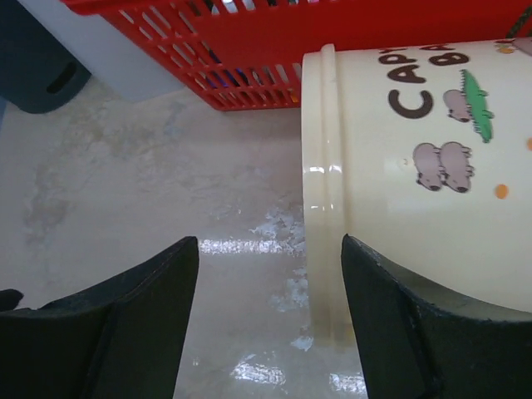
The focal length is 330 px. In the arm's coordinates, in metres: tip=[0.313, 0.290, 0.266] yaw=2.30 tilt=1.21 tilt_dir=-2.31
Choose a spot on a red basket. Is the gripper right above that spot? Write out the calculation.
Red basket: pixel (238, 58)
Spot straight below the gripper: (332, 285)
Error right in the picture ~ -0.062 m
Error up in the picture ~ 0.210 m
Picture right, in the arm's axes = (cos(yaw), sin(yaw)) = (cos(2.30), sin(2.30)) = (-0.666, 0.746)
Picture up, in the arm's axes = (-sin(yaw), cos(yaw)) = (-0.746, -0.666)
Move = error right * picture right + error up * picture up = -0.062 * (-0.666, 0.746) + 0.210 * (-0.746, -0.666) = (-0.115, -0.186) m
Target = tip + move = (0.313, 0.290) + (-0.115, -0.186) = (0.198, 0.104) m
Length of the move = sqrt((-0.115)**2 + (-0.186)**2) = 0.219 m
Lined up (within 0.02 m)? 0.219 >= 0.02, so no
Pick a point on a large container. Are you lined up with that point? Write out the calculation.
Large container: pixel (418, 132)
Spot straight below the gripper: (332, 285)
Error right in the picture ~ 0.073 m
Error up in the picture ~ 0.055 m
Picture right, in the arm's axes = (cos(yaw), sin(yaw)) = (cos(2.30), sin(2.30)) = (-0.666, 0.746)
Picture up, in the arm's axes = (-sin(yaw), cos(yaw)) = (-0.746, -0.666)
Move = error right * picture right + error up * picture up = 0.073 * (-0.666, 0.746) + 0.055 * (-0.746, -0.666) = (-0.090, 0.018) m
Target = tip + move = (0.313, 0.290) + (-0.090, 0.018) = (0.223, 0.308) m
Length of the move = sqrt((-0.090)**2 + 0.018**2) = 0.092 m
Lined up (within 0.02 m)? 0.092 >= 0.02, so no
